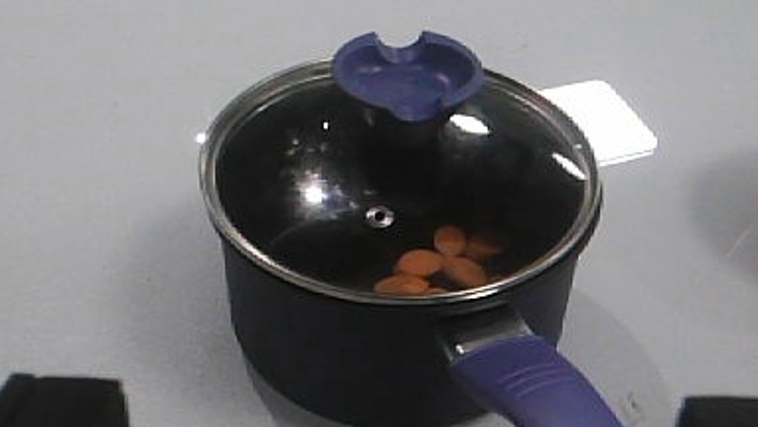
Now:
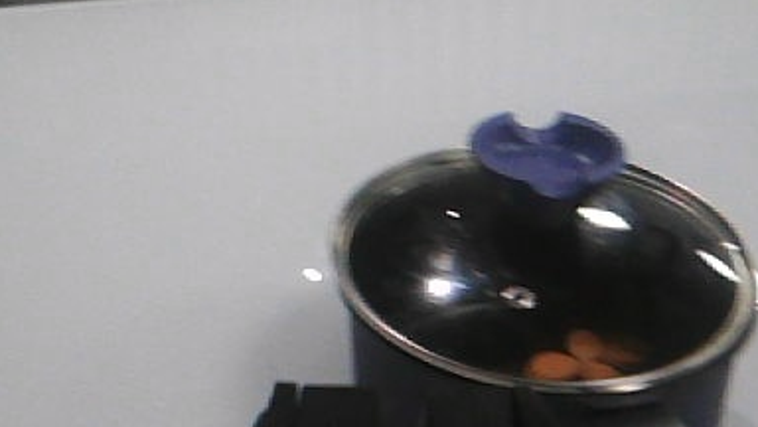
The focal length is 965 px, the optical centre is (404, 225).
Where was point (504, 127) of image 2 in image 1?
[369, 48]
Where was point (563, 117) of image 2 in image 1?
[424, 36]
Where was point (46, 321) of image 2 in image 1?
out of view
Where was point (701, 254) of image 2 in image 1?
[554, 156]
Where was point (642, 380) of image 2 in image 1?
[491, 287]
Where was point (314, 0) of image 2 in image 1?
out of view
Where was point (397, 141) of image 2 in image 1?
[279, 36]
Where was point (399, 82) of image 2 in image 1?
out of view
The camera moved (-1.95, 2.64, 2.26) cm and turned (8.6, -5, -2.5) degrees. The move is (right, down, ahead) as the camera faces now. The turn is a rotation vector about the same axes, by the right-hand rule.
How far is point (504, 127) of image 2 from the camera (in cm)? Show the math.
Same point in image 1: (369, 48)
Lens distortion: small
Corrected for the turn = (369, 48) rotated by (-8.6, 5, 2.5) degrees = (458, 195)
Parallax in y = 195 - 127 = 68 px
Pixels from centre = 195 - 225 = -30 px
Depth = (focal length * move down - pixels from centre * move ahead) / parallax = (965 * 2.64 - (-30) * 2.26) / 68 = (2547.6 - (-67.8)) / 68 = 2615.4 / 68 = 38.5 cm
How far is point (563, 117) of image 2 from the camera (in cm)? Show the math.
Same point in image 1: (424, 36)
Lens distortion: small
Corrected for the turn = (424, 36) rotated by (-8.6, 5, 2.5) degrees = (513, 185)
Parallax in y = 185 - 117 = 68 px
Pixels from centre = 185 - 225 = -40 px
Depth = (focal length * move down - pixels from centre * move ahead) / parallax = (965 * 2.64 - (-40) * 2.26) / 68 = (2547.6 - (-90.4)) / 68 = 2638 / 68 = 38.8 cm
